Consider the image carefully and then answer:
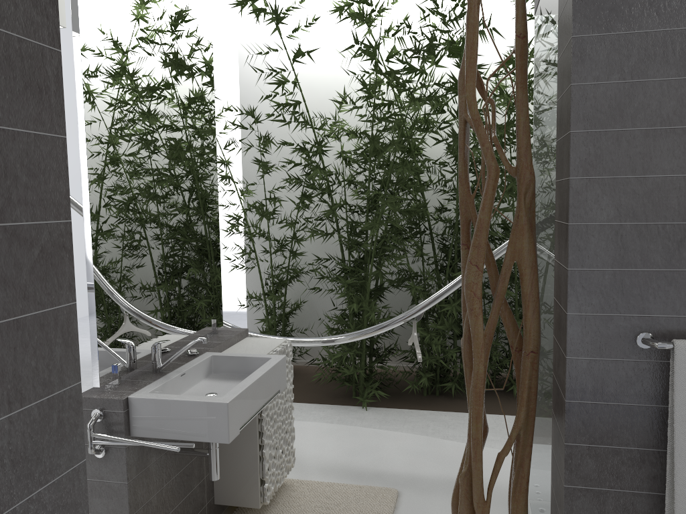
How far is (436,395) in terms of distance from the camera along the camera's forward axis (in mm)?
5287

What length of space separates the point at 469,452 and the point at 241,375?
1.14 m

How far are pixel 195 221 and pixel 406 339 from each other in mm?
3578

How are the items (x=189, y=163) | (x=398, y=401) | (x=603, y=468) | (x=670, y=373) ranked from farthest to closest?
(x=398, y=401) > (x=189, y=163) > (x=603, y=468) > (x=670, y=373)

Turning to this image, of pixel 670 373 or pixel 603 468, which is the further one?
pixel 603 468

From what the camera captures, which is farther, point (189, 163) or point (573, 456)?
point (189, 163)

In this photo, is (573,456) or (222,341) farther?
(222,341)

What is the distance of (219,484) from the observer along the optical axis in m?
2.85

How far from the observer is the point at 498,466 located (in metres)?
1.94

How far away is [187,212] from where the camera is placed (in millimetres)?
2857

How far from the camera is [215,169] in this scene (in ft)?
10.4

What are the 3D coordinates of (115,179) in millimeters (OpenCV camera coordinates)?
(-876, -298, 2289)

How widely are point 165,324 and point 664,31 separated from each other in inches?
85.6

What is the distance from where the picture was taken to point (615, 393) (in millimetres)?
1756

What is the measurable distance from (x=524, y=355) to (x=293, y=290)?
452 centimetres

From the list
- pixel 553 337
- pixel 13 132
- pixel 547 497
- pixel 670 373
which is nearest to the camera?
pixel 13 132

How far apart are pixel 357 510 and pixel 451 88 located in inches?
137

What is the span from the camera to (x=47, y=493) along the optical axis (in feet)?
2.97

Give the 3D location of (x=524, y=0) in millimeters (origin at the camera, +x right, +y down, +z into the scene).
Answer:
(564, -796, 1841)

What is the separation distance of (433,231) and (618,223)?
166 inches

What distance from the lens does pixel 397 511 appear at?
2.95 m

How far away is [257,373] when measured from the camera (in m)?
2.42

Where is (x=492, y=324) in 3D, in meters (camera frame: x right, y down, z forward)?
(0.49, 0.22, 1.94)
